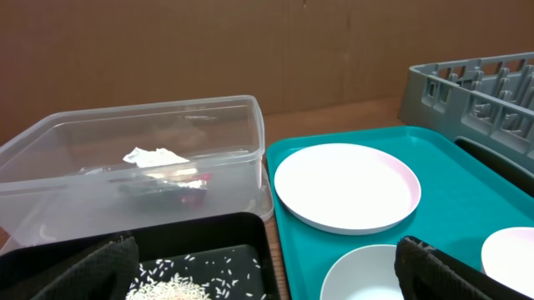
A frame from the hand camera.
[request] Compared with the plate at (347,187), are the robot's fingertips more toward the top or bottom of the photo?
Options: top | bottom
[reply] bottom
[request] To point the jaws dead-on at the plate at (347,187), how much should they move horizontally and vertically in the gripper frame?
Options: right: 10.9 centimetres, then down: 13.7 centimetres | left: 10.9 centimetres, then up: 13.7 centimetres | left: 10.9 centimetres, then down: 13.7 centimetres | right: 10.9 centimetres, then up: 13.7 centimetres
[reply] right: 10.9 centimetres, then down: 13.7 centimetres
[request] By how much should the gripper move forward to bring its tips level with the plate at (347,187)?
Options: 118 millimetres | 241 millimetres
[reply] 241 millimetres
